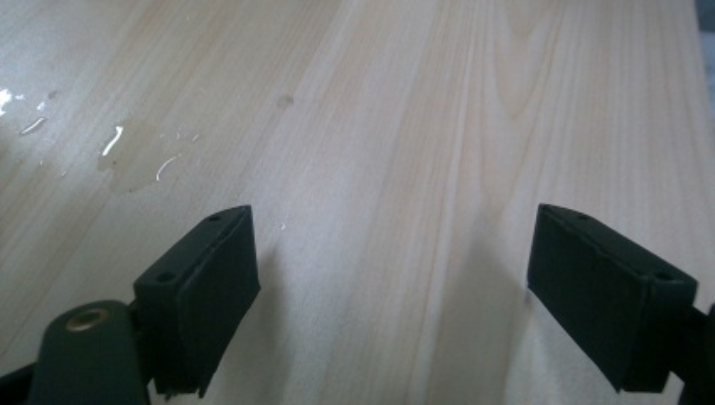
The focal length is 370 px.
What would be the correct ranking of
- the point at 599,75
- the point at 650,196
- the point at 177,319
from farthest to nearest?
the point at 599,75 > the point at 650,196 > the point at 177,319

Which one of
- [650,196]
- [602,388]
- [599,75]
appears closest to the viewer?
[602,388]

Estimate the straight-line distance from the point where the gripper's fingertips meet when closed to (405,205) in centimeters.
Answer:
1.0

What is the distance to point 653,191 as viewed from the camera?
0.12m

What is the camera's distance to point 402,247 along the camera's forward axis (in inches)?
4.39

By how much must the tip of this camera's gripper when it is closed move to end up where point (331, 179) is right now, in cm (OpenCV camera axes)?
(-1.8, -1.5, 0.7)

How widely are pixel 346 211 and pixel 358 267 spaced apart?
1.8 cm

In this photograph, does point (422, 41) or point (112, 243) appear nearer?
point (112, 243)

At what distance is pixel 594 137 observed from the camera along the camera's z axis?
0.427 ft

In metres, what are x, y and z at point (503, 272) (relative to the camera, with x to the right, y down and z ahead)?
(0.043, 0.021, 0.109)

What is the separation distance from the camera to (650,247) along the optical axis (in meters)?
0.11

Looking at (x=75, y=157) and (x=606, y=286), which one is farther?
(x=75, y=157)

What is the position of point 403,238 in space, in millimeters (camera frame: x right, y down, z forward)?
(14, 11, 113)

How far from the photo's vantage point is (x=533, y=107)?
5.33 inches

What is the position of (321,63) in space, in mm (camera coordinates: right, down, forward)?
(-14, -54, 143)

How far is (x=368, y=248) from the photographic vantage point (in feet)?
0.36

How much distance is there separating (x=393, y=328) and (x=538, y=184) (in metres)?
0.07

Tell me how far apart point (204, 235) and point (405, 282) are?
5.8 cm

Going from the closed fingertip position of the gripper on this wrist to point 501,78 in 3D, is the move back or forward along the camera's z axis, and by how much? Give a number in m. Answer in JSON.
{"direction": "forward", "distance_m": 0.028}

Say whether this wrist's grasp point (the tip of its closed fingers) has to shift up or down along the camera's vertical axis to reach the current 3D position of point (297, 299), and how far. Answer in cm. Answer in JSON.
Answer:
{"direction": "down", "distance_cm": 2.0}

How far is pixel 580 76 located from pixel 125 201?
17.1 cm

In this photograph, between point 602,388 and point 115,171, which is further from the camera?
point 115,171

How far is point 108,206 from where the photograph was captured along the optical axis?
0.12 m

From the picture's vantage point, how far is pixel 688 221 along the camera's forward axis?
0.12 metres

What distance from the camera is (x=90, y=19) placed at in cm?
15.1

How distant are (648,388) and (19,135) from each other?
188 millimetres

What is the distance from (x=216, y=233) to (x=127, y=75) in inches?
4.01
